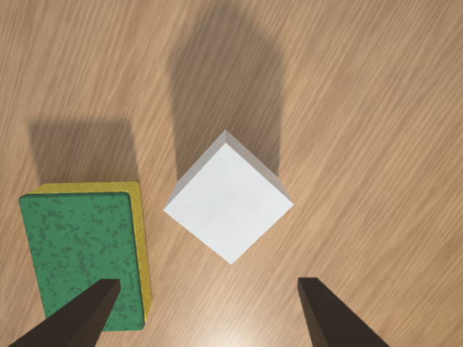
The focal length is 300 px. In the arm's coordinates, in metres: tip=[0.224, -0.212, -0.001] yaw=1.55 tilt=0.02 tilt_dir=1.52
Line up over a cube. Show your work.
Cube: pixel (228, 198)
Spot straight below the gripper: (214, 214)
Gap right in the image ≈ 0.009 m
Gap up in the image ≈ 0.009 m
Image right, in the arm's axes = (cos(yaw), sin(yaw)) = (cos(1.55), sin(1.55)) = (0.021, 1.000)
Image up, in the arm's axes = (-sin(yaw), cos(yaw)) = (-1.000, 0.021)
Move = gap right * image right + gap up * image up = 0.009 * (0.021, 1.000) + 0.009 * (-1.000, 0.021) = (-0.009, 0.009) m
Target = tip + move = (0.224, -0.212) + (-0.009, 0.009) = (0.215, -0.203) m
Length of the move = sqrt((-0.009)^2 + 0.009^2) = 0.013 m
Lined up before the move (within 0.02 m)? 0.013 < 0.02, so yes
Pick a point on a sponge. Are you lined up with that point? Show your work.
Sponge: pixel (89, 246)
Spot straight below the gripper: (214, 214)
Gap right in the image ≈ -0.088 m
Gap up in the image ≈ -0.033 m
Image right, in the arm's axes = (cos(yaw), sin(yaw)) = (cos(1.55), sin(1.55)) = (0.021, 1.000)
Image up, in the arm's axes = (-sin(yaw), cos(yaw)) = (-1.000, 0.021)
Move = gap right * image right + gap up * image up = -0.088 * (0.021, 1.000) + (-0.033) * (-1.000, 0.021) = (0.031, -0.089) m
Target = tip + move = (0.224, -0.212) + (0.031, -0.089) = (0.255, -0.301) m
Length of the move = sqrt(0.031^2 + (-0.089)^2) = 0.094 m
Lined up (within 0.02 m)? 0.094 >= 0.02, so no
